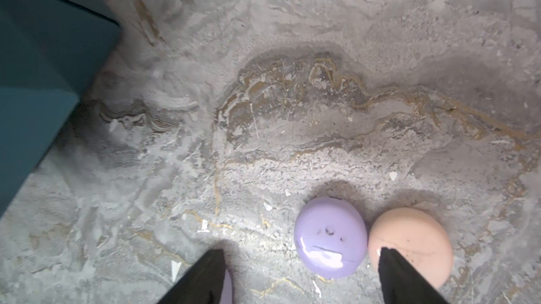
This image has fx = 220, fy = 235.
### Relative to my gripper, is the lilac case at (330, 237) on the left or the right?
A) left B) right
B) right

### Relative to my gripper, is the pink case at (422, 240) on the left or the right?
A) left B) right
B) right

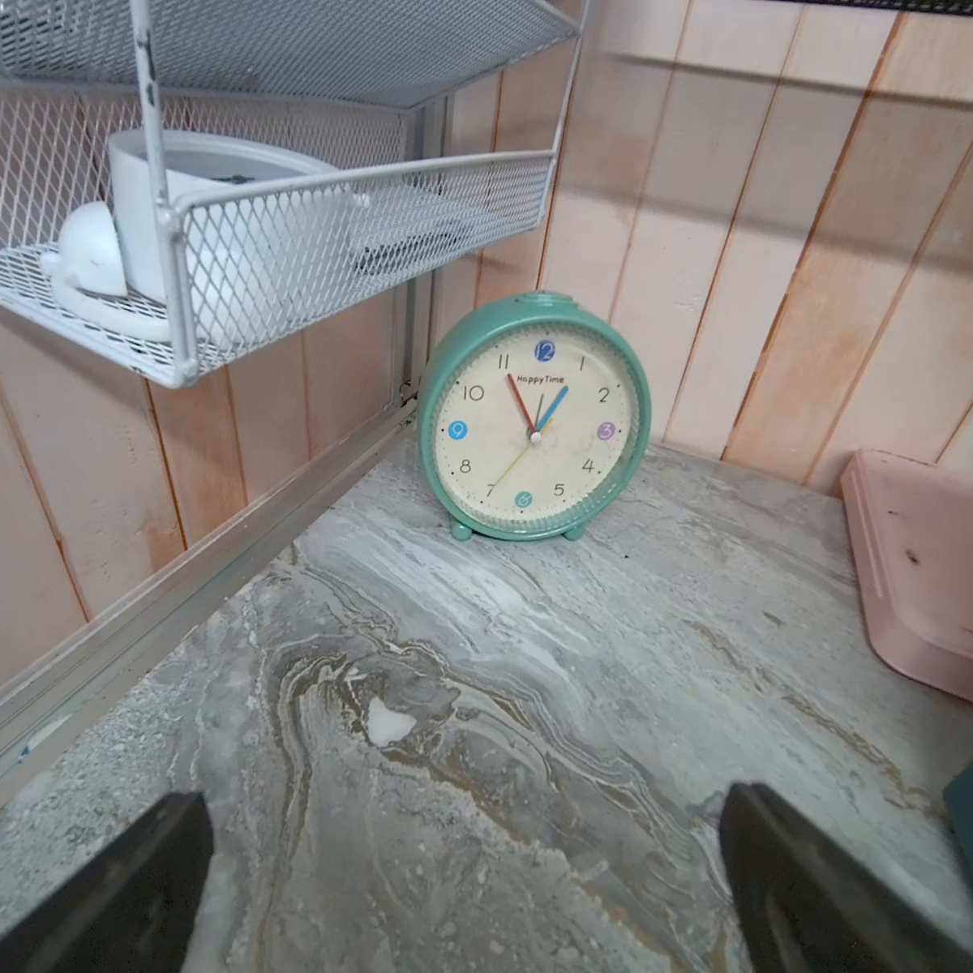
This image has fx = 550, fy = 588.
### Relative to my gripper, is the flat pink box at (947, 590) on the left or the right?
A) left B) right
B) right

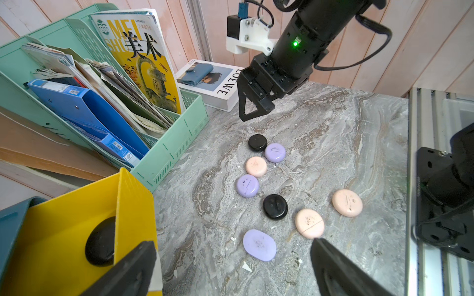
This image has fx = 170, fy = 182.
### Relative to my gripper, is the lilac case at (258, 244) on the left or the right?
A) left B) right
B) right

